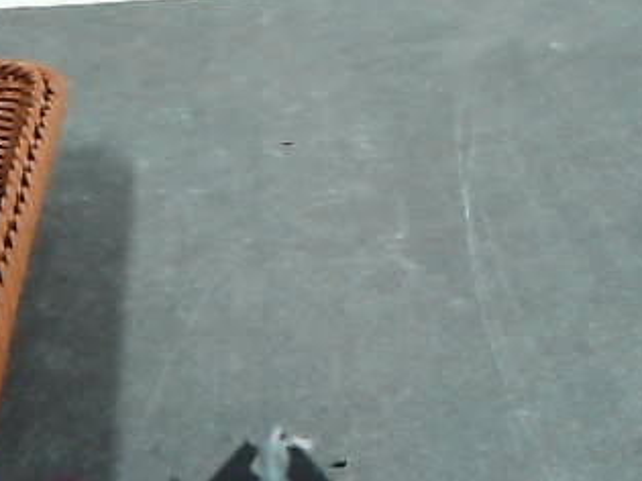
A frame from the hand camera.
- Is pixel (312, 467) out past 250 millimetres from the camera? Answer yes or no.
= no
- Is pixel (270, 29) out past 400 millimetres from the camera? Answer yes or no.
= yes
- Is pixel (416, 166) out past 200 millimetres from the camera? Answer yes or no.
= yes
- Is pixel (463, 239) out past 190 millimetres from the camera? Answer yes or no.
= yes
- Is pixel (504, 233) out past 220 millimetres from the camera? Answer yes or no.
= yes
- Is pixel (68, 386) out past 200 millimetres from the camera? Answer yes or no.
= yes
